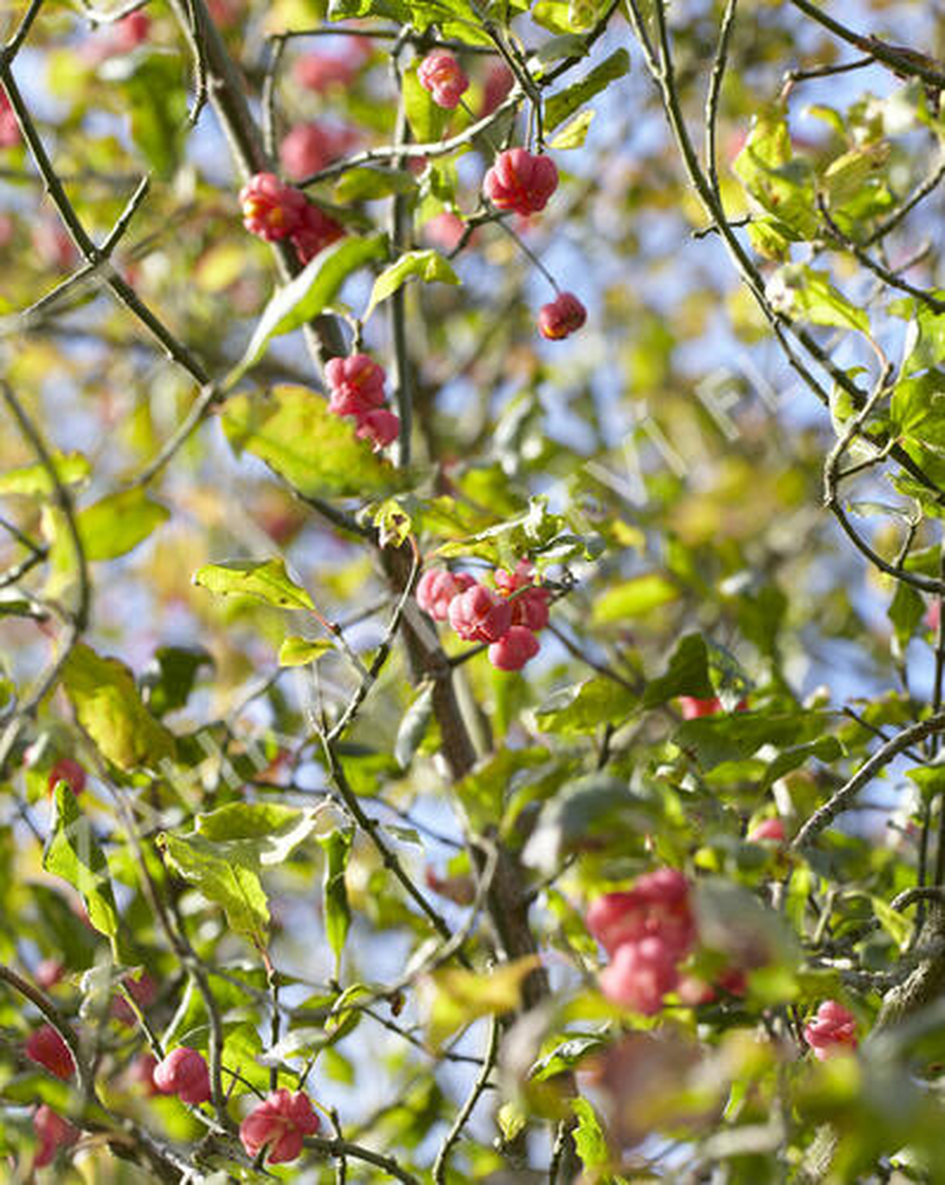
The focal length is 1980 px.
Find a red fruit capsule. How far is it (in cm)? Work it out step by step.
Location: (278, 1126)
Edge pixels: (247, 1150), (309, 1103)
Size in pixels = √((309 - 247)² + (1150 - 1103)²) = 78 px
Actual size ≈ 1.3 cm
Distance from the camera = focal length × actual size / size in pixels = 1980 × 1.3 / 78 = 33.0 cm
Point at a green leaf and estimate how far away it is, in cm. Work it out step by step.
Location: (309, 444)
Edge pixels: (226, 404), (403, 487)
Size in pixels = √((403 - 226)² + (487 - 404)²) = 195 px
Actual size ≈ 3.3 cm
Distance from the camera = focal length × actual size / size in pixels = 1980 × 3.3 / 195 = 33.5 cm
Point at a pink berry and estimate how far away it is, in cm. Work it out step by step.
Location: (647, 913)
Edge pixels: (588, 923), (690, 906)
Size in pixels = √((690 - 588)² + (923 - 906)²) = 103 px
Actual size ≈ 1.5 cm
Distance from the camera = focal length × actual size / size in pixels = 1980 × 1.5 / 103 = 28.8 cm
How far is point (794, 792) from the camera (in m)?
0.424
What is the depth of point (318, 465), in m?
0.333
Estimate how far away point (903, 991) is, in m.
0.344
